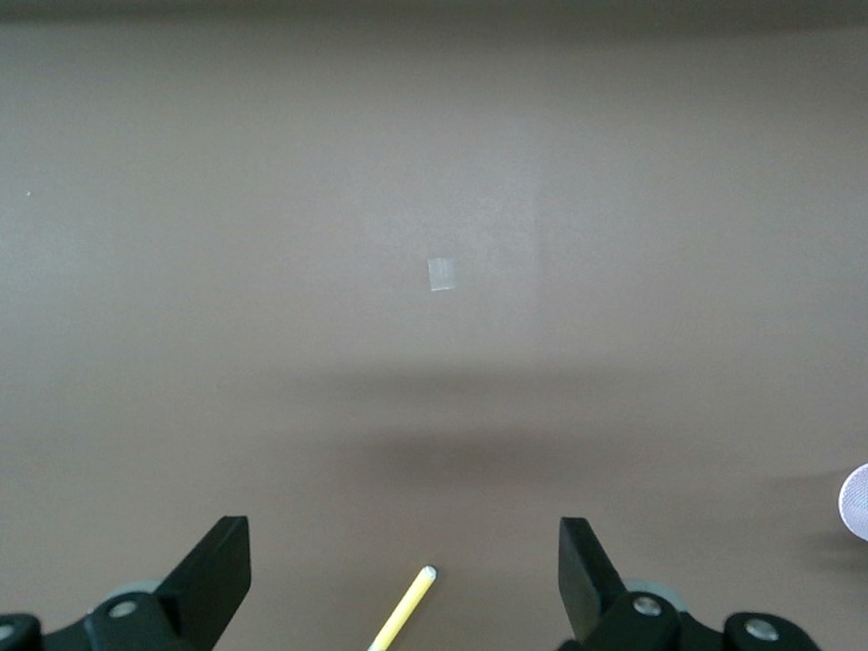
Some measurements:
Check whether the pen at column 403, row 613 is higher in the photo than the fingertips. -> no
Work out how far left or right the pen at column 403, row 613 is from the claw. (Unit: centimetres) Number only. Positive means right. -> -2.5
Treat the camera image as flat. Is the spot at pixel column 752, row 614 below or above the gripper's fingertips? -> below
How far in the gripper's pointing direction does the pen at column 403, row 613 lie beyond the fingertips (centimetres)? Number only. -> 33.9
